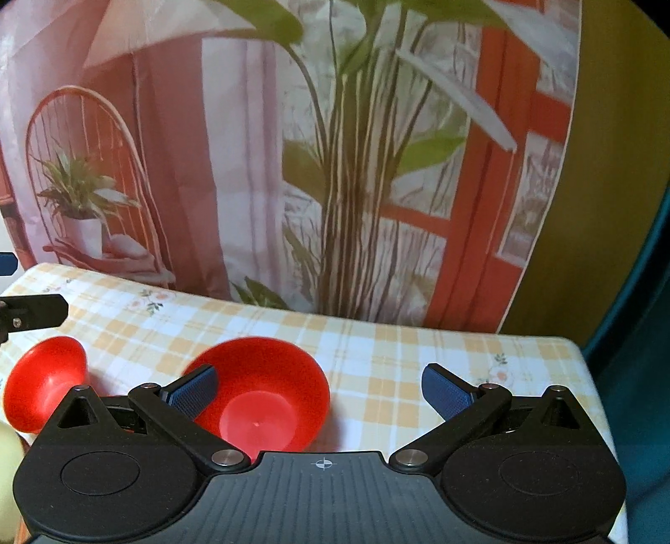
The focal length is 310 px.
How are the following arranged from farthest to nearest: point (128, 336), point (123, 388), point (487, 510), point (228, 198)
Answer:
point (228, 198), point (128, 336), point (123, 388), point (487, 510)

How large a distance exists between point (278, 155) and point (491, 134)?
0.228 m

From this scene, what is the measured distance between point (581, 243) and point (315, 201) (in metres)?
0.352

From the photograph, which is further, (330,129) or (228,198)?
(228,198)

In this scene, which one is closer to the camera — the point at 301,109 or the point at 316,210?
the point at 301,109

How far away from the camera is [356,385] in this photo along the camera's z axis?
28.7cm

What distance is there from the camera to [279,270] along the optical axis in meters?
0.424

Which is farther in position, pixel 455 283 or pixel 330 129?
pixel 455 283

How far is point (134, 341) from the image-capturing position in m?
0.317

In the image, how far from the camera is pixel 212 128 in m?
0.315

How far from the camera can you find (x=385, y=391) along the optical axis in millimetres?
281

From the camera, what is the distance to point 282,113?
0.289m

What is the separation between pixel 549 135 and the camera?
221 millimetres

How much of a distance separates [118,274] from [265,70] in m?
0.459

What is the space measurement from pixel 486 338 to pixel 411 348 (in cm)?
10.4

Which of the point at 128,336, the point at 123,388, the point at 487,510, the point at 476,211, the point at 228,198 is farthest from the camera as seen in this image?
the point at 228,198

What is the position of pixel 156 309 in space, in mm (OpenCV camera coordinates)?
(-210, 20, 364)

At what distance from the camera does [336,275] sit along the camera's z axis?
403mm

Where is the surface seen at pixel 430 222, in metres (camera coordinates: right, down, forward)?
(0.120, -0.077, 0.320)

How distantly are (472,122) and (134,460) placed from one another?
1.096 ft

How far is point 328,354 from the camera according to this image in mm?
318

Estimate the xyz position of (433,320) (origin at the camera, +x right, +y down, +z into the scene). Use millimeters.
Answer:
(146, 35, 385)

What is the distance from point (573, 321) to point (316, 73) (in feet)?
1.652
